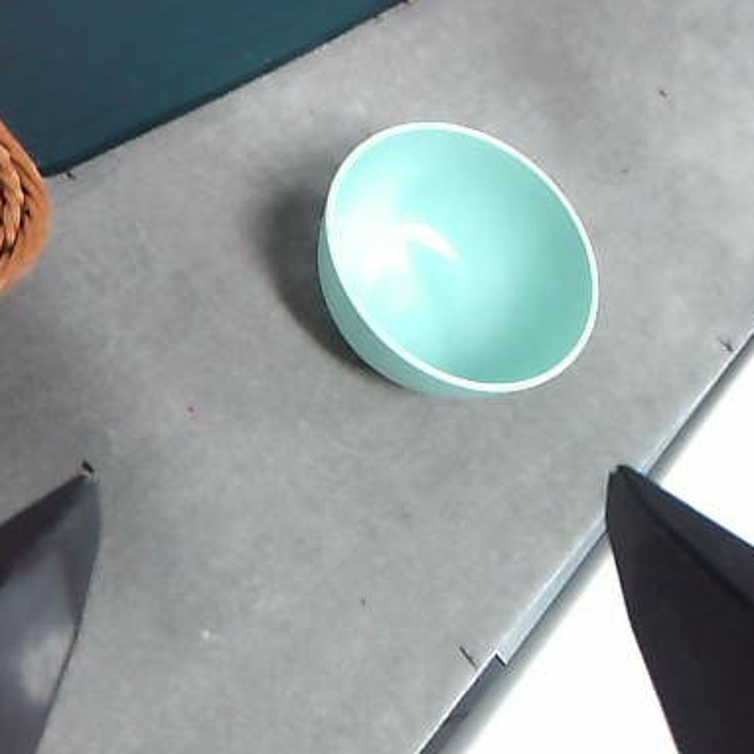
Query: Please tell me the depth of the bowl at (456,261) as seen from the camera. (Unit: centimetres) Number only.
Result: 41.8
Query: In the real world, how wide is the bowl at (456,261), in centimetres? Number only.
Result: 11.8
